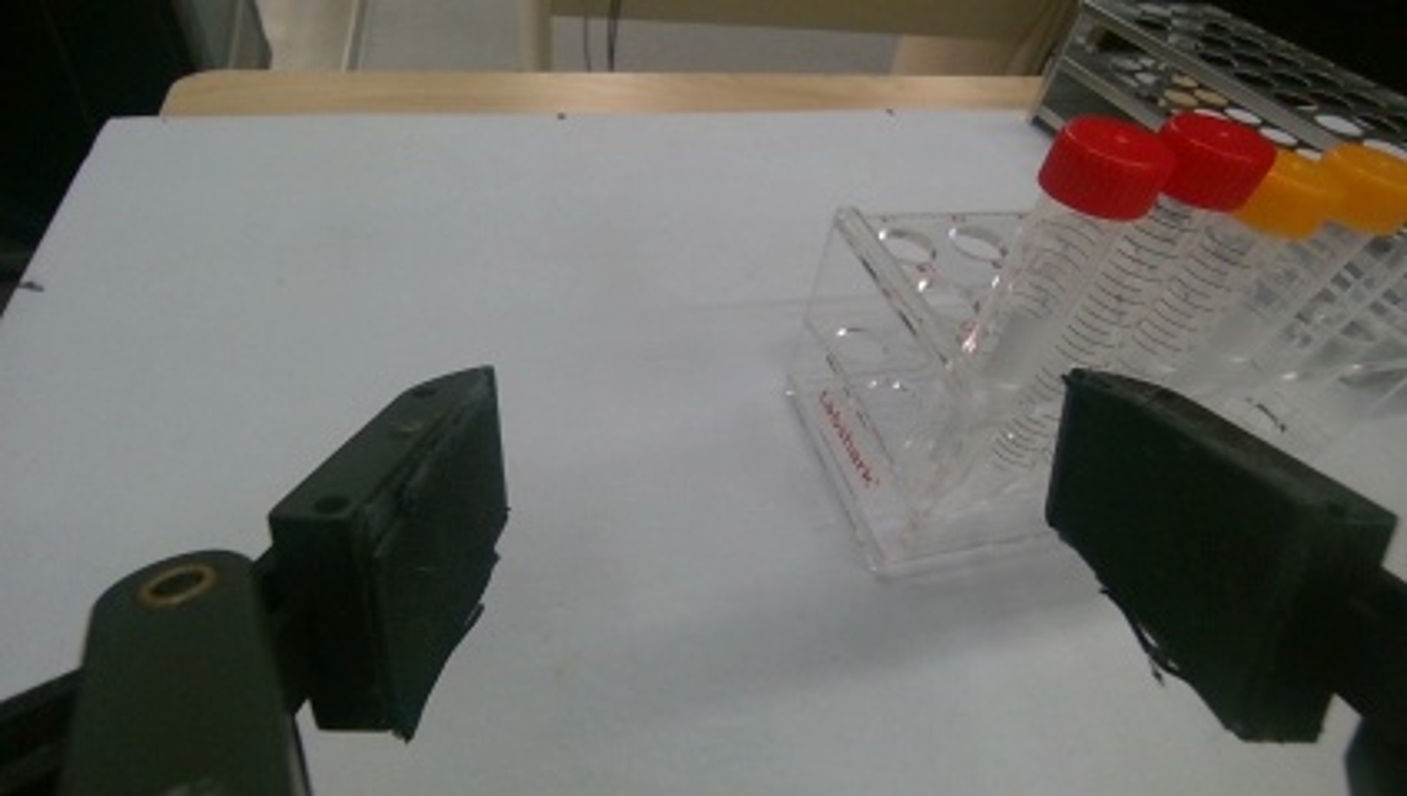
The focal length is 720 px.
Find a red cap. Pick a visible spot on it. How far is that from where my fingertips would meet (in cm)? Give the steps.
Where the fingertips would meet: at (767, 411), depth ≈ 11.2 cm
Red cap: at (1106, 167), depth ≈ 12.7 cm
Ahead = object depth - fingertip depth = 12.7 - 11.2 = 1.5 cm
Right of the fingertips ≈ 6.2 cm
Down from the fingertips ≈ -4.3 cm
Distance = √(ahead² + right² + down²) = √(1.5² + 6.2² + (-4.3)²) = 7.7 cm
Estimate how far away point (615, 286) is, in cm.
28.6
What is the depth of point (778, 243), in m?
0.32
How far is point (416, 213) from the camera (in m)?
0.30
